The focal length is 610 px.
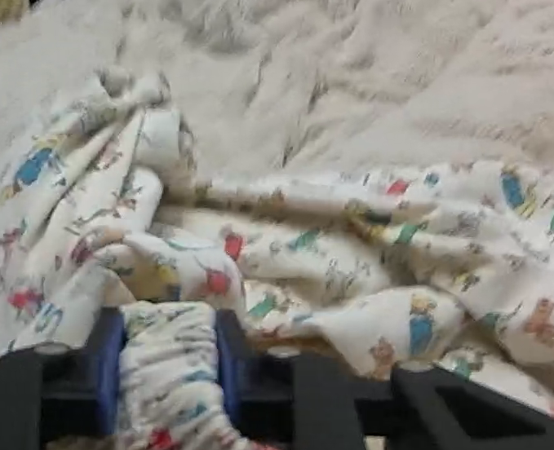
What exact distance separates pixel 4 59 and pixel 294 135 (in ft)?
1.744

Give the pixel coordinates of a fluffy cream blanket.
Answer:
(513, 19)

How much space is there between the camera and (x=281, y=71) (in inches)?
25.11

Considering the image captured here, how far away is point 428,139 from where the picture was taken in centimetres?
36.2

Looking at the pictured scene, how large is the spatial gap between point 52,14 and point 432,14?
0.624 metres

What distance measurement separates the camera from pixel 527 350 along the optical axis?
0.224 m

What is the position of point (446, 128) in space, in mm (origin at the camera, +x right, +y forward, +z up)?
(107, 365, 58)

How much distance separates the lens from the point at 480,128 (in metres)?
0.353

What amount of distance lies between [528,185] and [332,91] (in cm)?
33.4

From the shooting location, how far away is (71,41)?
834 millimetres

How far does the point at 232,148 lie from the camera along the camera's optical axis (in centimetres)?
58.2

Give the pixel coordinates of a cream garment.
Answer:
(309, 271)

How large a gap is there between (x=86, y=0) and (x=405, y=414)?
96.0 cm

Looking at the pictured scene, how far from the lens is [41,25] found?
901 mm

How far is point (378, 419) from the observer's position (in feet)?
0.304

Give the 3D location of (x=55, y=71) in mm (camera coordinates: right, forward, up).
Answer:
(-299, 774, 211)
